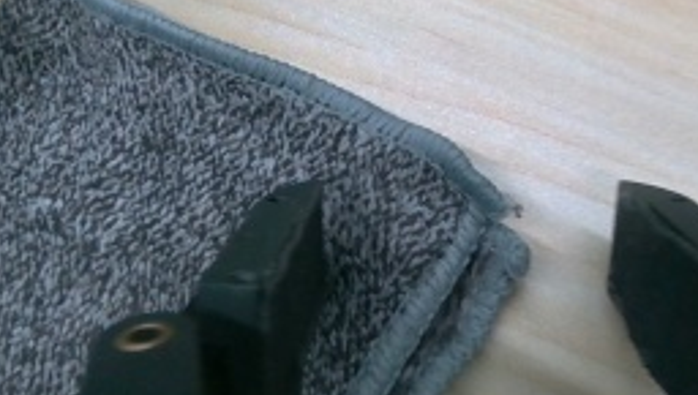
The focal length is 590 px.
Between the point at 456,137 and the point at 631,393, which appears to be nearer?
the point at 631,393

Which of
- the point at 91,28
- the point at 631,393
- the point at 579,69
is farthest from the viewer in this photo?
the point at 91,28

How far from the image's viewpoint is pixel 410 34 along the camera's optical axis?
136mm

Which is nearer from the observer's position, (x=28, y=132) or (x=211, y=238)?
(x=211, y=238)

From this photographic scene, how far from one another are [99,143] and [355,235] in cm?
6.0

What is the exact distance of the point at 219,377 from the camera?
7.0cm

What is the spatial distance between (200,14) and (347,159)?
0.072m

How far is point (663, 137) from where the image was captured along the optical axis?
11.3 cm

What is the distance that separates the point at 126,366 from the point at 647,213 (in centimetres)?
6.7

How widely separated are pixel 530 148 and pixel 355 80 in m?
0.043

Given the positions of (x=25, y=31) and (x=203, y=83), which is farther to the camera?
(x=25, y=31)

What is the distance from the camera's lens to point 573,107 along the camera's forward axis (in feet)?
0.394

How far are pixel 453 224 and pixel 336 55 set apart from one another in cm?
6.1

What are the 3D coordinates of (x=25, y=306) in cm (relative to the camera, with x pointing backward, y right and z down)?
(-11.1, -5.6, 1.9)

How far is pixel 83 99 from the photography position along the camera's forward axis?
13.3 centimetres

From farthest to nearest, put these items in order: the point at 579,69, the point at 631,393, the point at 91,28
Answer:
1. the point at 91,28
2. the point at 579,69
3. the point at 631,393

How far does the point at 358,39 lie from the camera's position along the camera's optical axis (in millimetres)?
139

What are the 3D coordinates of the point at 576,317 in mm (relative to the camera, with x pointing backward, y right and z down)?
(-106, 42, 22)

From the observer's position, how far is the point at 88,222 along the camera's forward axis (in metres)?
0.116

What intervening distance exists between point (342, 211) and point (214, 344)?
0.037 m

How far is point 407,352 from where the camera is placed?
10.3 centimetres

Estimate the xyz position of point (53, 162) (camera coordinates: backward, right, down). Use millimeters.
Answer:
(-126, -59, -7)

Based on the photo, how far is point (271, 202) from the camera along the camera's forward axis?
0.091 m
